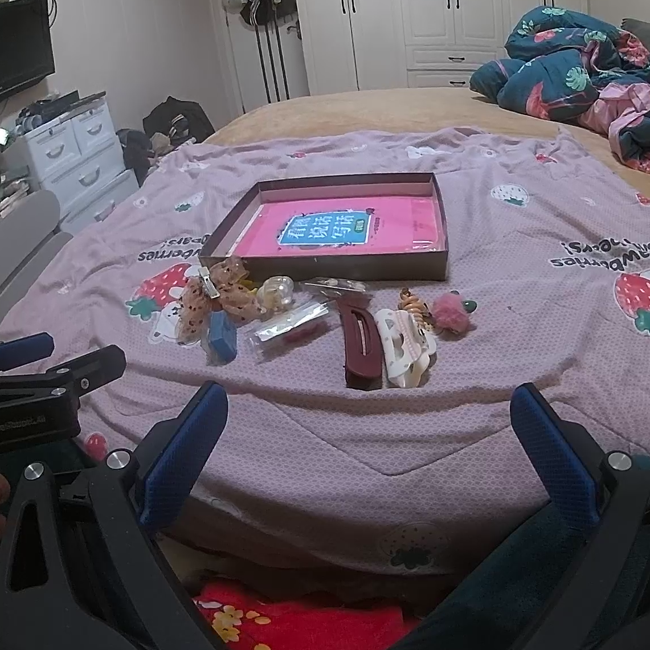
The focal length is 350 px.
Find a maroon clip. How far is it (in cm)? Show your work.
Location: (358, 345)
Opposite edges: (344, 344), (380, 340)
Size in the image = √((380 - 344)² + (344 - 340)²) = 36 px
Real size ≈ 3.2 cm
Distance = focal length · real size / size in the image = 350 · 3.2 / 36 = 31.1 cm
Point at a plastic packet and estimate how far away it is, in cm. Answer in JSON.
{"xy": [290, 322], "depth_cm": 32.4}
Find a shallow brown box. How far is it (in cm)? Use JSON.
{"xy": [327, 265], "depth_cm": 38.4}
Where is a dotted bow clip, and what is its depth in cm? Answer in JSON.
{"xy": [213, 297], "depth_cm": 34.0}
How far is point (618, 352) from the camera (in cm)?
26.2
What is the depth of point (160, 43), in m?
1.813
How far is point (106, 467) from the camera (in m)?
0.061
